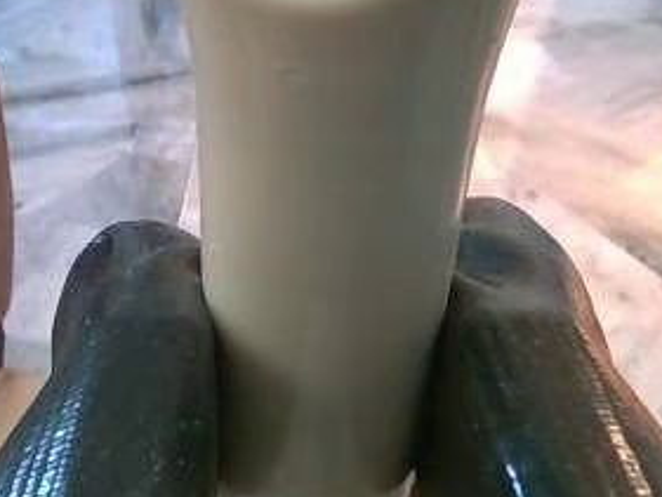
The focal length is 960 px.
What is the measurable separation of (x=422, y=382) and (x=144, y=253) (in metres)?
0.03

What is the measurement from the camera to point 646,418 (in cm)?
6.8

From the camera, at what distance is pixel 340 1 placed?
0.06 meters

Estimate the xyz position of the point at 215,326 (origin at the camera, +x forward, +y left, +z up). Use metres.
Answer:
(0.081, 0.010, -0.006)

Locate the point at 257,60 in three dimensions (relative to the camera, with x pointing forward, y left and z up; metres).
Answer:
(0.064, 0.005, 0.013)

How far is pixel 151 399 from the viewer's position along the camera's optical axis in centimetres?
6.7

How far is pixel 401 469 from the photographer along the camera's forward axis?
0.09m

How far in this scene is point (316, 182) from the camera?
0.07 m

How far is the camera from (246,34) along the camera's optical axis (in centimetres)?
6.3

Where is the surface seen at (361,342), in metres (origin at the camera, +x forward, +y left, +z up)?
(0.077, -0.002, -0.007)

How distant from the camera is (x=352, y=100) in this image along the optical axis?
0.209ft

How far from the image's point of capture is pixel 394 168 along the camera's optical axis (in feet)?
0.22

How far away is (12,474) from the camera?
2.44 inches
